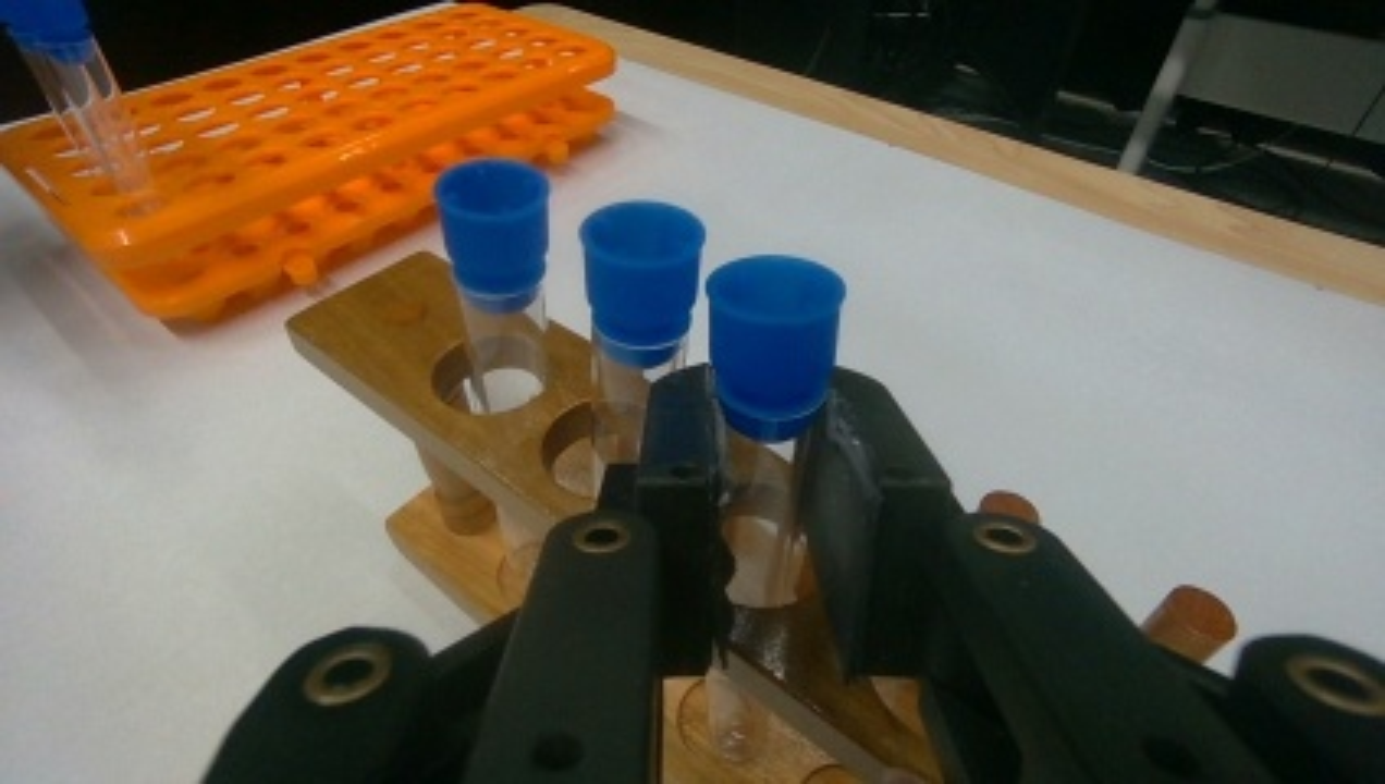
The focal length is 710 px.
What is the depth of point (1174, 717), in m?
0.047
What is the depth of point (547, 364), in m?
0.129
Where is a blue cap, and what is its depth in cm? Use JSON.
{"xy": [775, 295], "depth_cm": 7.5}
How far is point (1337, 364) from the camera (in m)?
0.260
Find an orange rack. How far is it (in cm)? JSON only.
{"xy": [302, 142], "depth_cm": 28.5}
